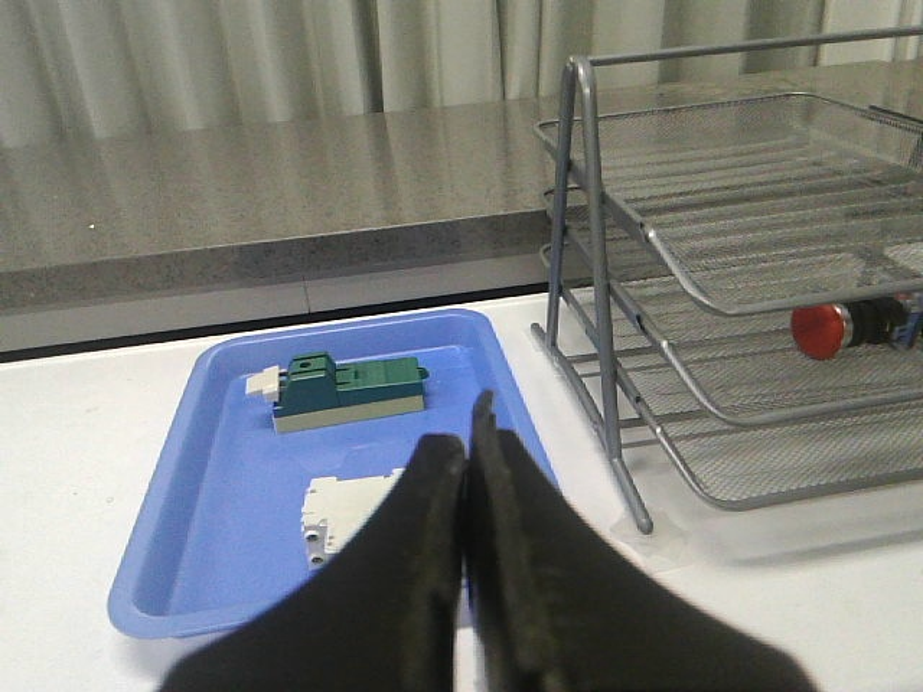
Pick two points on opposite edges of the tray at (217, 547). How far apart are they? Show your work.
True size ≈ 29.7 cm
Edge pixels: (134, 528), (504, 357)
Size in the image = √((504 − 134)² + (528 − 357)²) = 408 px
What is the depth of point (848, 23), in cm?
125.5
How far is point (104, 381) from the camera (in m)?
0.660
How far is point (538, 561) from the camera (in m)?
0.076
